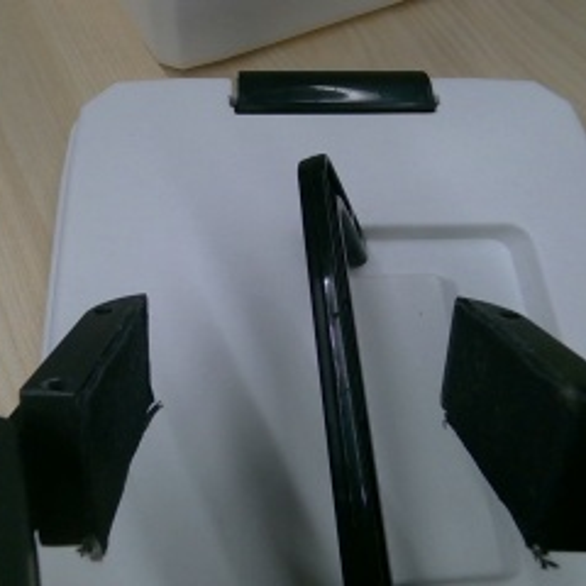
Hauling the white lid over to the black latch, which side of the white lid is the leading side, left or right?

right

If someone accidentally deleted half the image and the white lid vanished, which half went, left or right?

left

